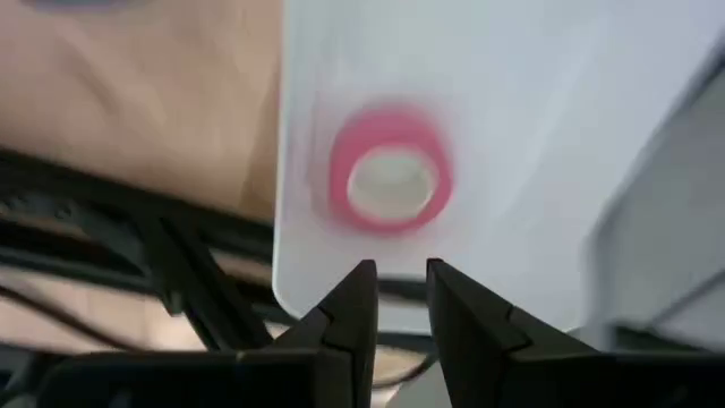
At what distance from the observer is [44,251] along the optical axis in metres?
0.227

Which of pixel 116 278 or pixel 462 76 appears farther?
pixel 116 278

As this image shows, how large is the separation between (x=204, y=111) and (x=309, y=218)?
8.6 cm

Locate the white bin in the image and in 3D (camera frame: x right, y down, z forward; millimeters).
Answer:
[544, 125], at (97, -45, 199)

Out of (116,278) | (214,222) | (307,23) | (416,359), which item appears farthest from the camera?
(416,359)

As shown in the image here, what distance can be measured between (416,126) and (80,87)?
0.578 feet

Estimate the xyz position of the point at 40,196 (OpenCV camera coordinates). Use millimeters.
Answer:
(-181, -6, 202)

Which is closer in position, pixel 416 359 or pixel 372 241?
pixel 372 241

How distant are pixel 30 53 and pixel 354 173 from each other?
6.74 inches

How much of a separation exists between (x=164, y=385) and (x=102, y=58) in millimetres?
203

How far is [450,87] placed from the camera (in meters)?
0.187

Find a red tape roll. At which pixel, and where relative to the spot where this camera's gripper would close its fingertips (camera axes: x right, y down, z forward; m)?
(390, 171), offset (0.004, -0.040, 0.106)

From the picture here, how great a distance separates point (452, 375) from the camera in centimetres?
8.3

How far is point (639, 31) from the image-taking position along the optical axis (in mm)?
171

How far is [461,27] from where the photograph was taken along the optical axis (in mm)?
170

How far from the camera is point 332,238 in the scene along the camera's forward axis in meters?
0.244

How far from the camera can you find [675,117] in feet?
0.649

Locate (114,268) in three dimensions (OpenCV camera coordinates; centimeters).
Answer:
(-16.4, 3.9, 23.8)

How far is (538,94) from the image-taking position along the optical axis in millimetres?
189
